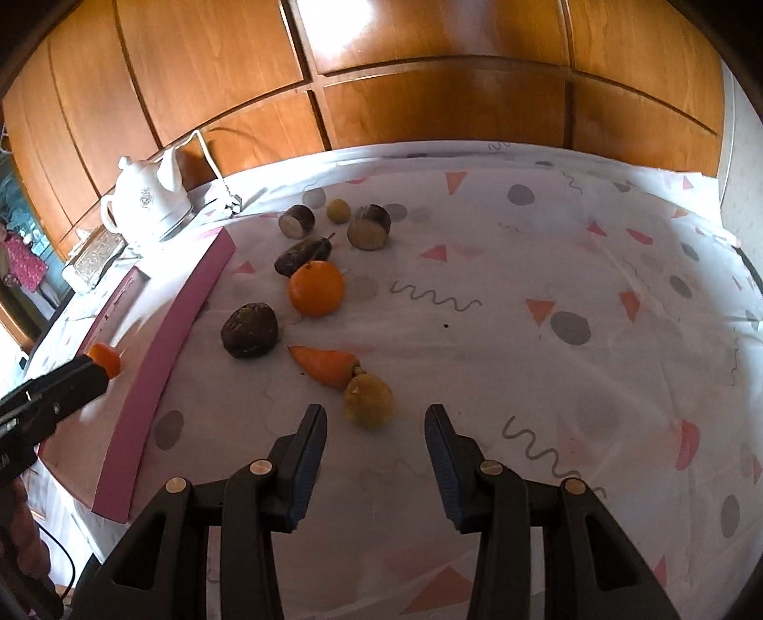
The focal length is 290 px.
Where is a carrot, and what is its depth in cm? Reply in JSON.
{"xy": [327, 365], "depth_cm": 16.0}
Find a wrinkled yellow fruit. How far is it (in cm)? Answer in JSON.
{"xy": [368, 398], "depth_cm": 13.6}
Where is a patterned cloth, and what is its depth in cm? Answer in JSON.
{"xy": [572, 310], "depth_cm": 16.8}
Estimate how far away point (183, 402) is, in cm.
17.3
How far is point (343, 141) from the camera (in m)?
0.40
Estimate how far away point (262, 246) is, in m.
0.29
